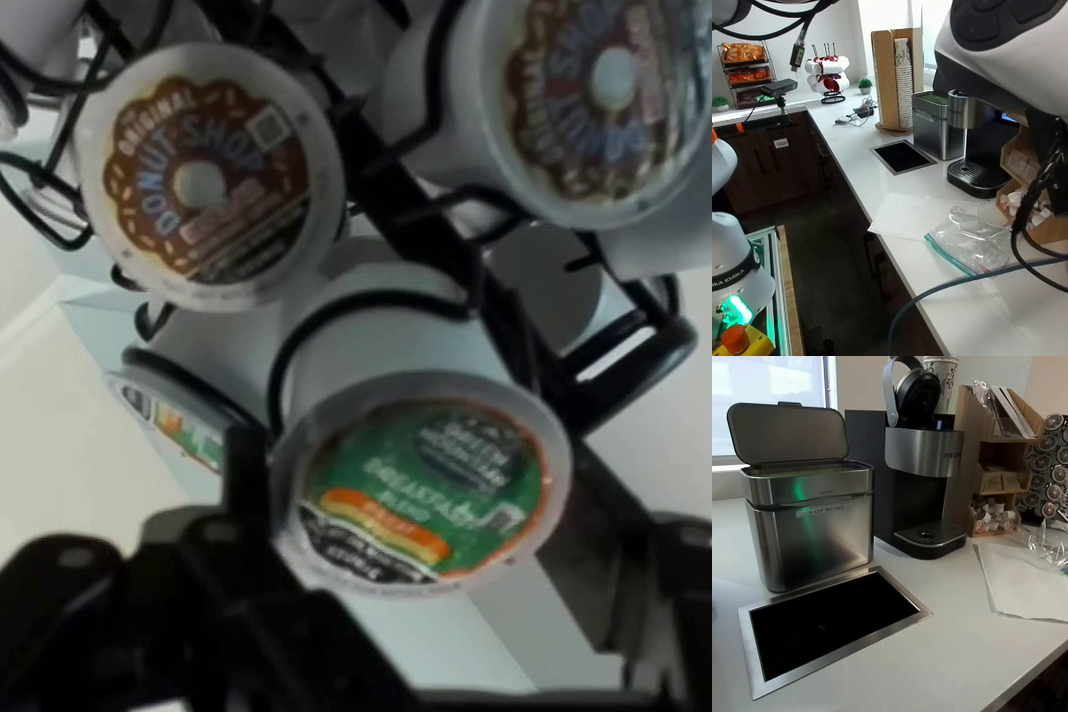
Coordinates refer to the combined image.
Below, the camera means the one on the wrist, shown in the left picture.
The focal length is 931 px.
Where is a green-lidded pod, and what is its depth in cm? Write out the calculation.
Pixel: (425, 485)
Endpoints: (275, 450), (568, 450)
Size in pixels = 568 - 275 = 293 px
Physical size ≈ 4.4 cm
Depth = focal length * physical size / size in pixels = 931 * 4.4 / 293 = 14.0 cm
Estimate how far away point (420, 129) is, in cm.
16.8
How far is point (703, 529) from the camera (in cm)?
12.6
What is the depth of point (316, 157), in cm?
16.6
